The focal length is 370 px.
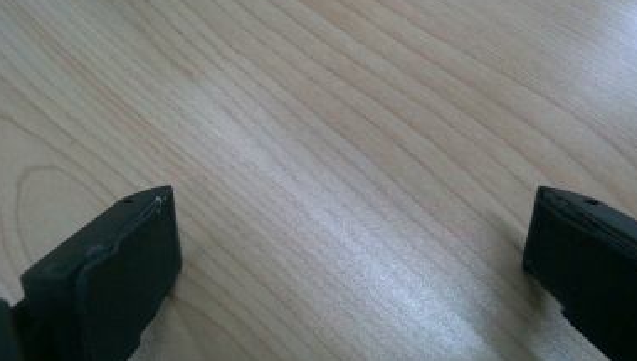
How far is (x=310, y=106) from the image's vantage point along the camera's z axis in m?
0.121

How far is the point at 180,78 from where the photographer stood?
0.127 meters

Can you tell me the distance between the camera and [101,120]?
0.391 feet

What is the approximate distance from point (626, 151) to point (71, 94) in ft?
0.598

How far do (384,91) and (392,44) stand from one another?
0.023 meters

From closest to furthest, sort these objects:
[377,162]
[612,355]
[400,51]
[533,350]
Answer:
[612,355], [533,350], [377,162], [400,51]

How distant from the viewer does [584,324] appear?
71 millimetres

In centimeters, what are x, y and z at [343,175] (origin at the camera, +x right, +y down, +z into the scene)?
(0.8, -0.2, 10.9)

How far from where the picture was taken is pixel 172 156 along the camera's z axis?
11.3 cm

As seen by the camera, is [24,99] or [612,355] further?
[24,99]

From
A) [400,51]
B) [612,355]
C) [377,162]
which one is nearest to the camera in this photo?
[612,355]

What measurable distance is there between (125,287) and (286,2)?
0.122m

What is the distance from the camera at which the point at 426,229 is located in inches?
4.02

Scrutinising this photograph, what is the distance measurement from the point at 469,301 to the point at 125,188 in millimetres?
102

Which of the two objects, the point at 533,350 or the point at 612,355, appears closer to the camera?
the point at 612,355

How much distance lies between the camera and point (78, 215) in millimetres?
104

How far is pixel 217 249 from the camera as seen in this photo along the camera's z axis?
10.0cm

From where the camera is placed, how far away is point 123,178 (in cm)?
10.9

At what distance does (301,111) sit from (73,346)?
0.087 m

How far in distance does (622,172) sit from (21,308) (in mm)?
149

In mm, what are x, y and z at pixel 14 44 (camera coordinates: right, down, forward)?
(-114, -51, 135)

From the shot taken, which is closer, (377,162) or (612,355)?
(612,355)

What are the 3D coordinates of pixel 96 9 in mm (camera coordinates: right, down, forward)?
(-88, -68, 143)
